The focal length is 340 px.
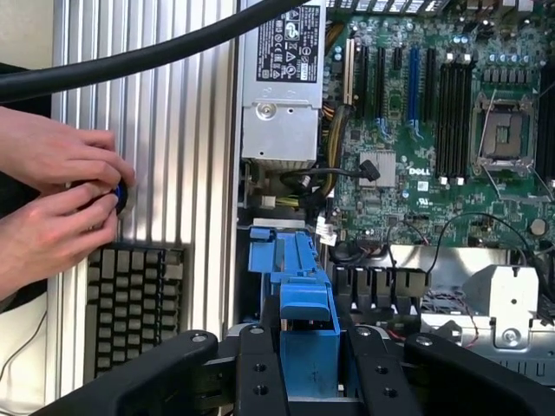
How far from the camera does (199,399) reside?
100mm

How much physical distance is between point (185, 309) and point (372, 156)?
1.035ft

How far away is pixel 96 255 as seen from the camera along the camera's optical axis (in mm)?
430

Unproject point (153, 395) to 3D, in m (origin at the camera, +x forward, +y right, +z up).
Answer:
(0.085, -0.031, -0.046)

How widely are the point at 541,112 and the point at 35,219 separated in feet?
1.916

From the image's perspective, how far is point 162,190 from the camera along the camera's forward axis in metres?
0.463

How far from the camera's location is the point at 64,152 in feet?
1.153

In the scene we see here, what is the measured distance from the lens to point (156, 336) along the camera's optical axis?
17.08 inches

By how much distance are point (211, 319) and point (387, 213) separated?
0.269 meters

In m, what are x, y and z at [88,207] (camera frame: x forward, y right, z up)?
(0.368, -0.205, 0.005)

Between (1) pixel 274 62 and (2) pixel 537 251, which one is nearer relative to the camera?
(1) pixel 274 62

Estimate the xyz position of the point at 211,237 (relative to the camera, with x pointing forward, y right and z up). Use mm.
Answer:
(457, -88, -34)

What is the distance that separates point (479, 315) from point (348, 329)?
315 mm

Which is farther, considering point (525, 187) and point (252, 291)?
point (525, 187)

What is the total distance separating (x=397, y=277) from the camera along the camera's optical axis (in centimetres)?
36.0

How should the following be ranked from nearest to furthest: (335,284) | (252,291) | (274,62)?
(274,62), (252,291), (335,284)

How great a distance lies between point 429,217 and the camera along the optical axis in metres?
0.433

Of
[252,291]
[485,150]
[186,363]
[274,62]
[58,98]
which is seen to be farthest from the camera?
[58,98]

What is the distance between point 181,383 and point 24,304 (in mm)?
581

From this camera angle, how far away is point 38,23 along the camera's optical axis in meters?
1.368

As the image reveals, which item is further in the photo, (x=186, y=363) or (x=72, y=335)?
(x=72, y=335)

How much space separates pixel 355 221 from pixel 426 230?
9.0 centimetres

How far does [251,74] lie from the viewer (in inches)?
11.12
